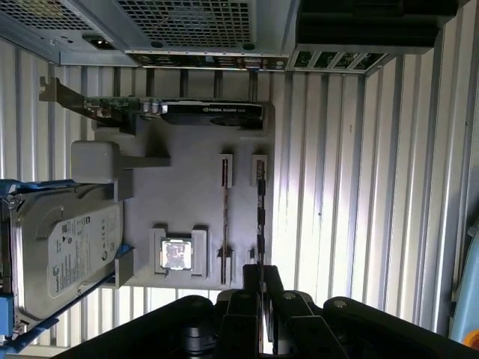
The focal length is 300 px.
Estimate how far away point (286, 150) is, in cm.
33.1
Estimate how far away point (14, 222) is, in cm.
19.7
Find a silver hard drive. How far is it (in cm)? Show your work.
Pixel: (65, 235)
Edges: (62, 188), (62, 307)
Size in pixels = 307 - 188 = 119 px
Actual size ~ 9.8 cm
Distance from the camera = focal length * actual size / size in pixels = 300 * 9.8 / 119 = 24.7 cm
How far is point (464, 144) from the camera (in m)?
0.33
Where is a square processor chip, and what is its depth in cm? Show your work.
Pixel: (177, 252)
Edges: (161, 253), (192, 255)
Size in pixels = sqrt((192 - 161)**2 + (255 - 253)**2) = 31 px
Actual size ~ 3.4 cm
Distance from the camera = focal length * actual size / size in pixels = 300 * 3.4 / 31 = 32.9 cm
